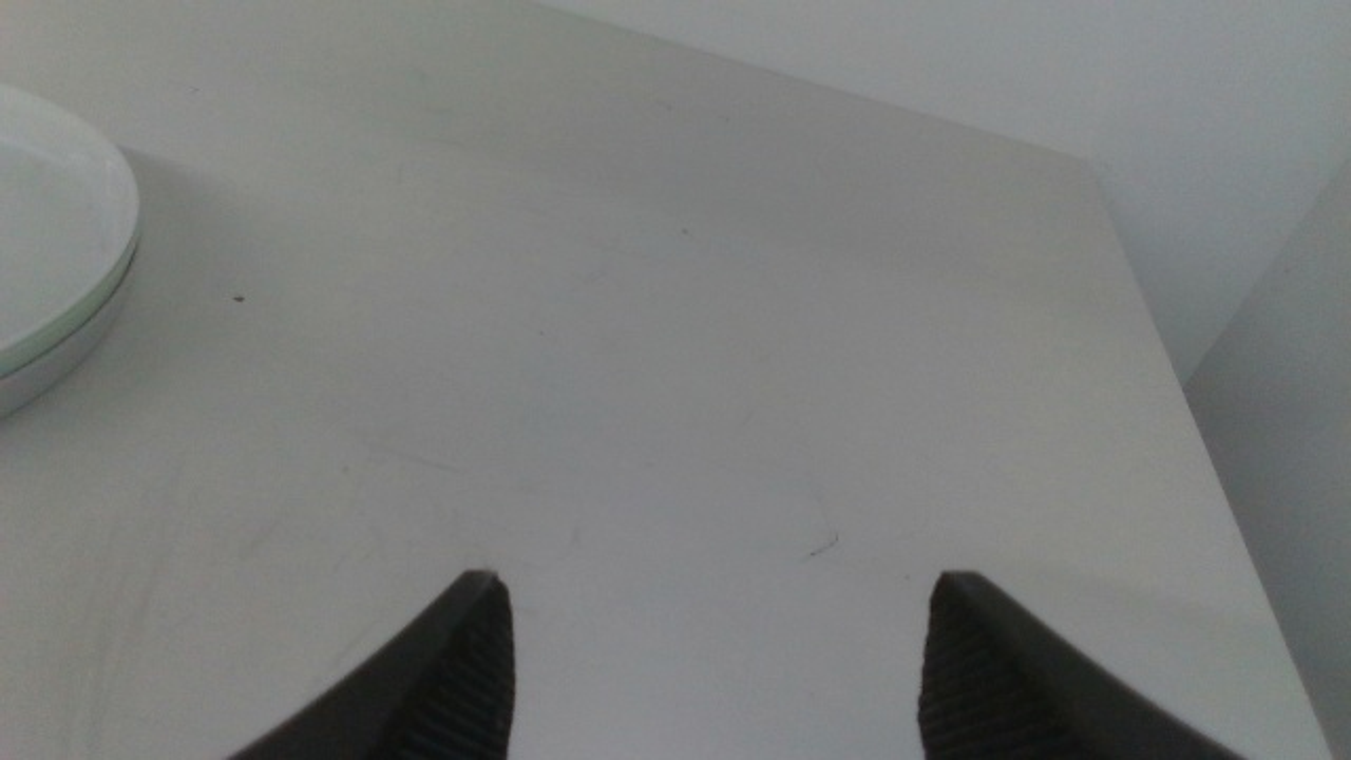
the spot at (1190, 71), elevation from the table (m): 0.07
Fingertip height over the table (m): 0.12
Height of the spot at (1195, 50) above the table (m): 0.08
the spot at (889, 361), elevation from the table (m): 0.00
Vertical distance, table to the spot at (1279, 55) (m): 0.09
